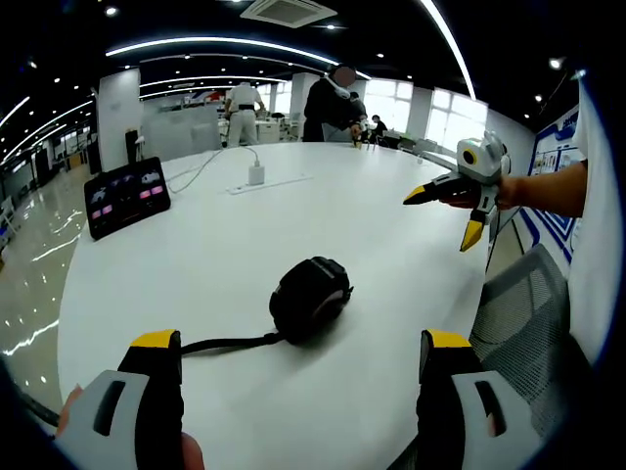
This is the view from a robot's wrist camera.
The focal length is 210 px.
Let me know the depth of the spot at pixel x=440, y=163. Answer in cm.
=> 234.0
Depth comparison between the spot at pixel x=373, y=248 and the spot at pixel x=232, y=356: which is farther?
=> spot at pixel x=373, y=248
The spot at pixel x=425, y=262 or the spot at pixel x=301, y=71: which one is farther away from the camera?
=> spot at pixel x=301, y=71
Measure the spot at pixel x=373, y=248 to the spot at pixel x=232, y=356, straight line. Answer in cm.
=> 29.6
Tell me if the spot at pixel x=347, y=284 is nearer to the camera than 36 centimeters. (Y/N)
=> Y
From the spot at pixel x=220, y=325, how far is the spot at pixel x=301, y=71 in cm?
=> 663.8
